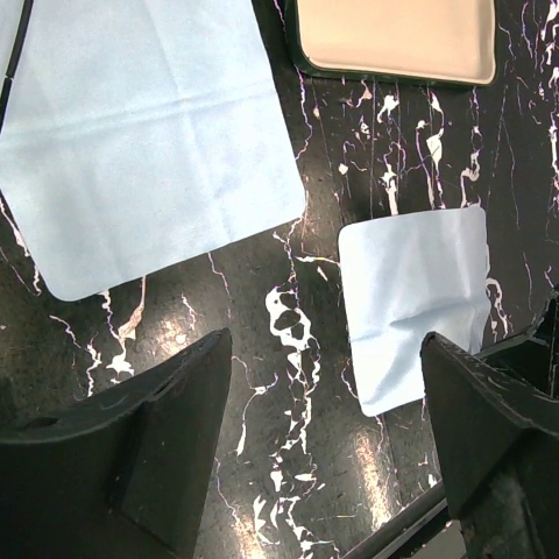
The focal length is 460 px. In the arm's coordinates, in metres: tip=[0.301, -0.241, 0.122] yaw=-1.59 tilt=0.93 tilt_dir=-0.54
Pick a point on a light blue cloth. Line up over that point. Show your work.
Light blue cloth: pixel (141, 156)
Going straight down, the gripper lands at: (209, 301)
Error right in the image ≈ -0.033 m
Error up in the image ≈ 0.071 m
Image right, in the arm's axes = (cos(yaw), sin(yaw)) = (cos(-1.59), sin(-1.59)) = (-0.019, -1.000)
Image up, in the arm's axes = (-sin(yaw), cos(yaw)) = (1.000, -0.019)
Move = error right × image right + error up × image up = -0.033 × (-0.019, -1.000) + 0.071 × (1.000, -0.019) = (0.072, 0.032) m
Goal = tip + move = (0.301, -0.241) + (0.072, 0.032) = (0.373, -0.209) m
Length of the move = √(0.072² + 0.032²) = 0.079 m
Lined up already (within 0.02 m)? 0.079 ≥ 0.02, so no
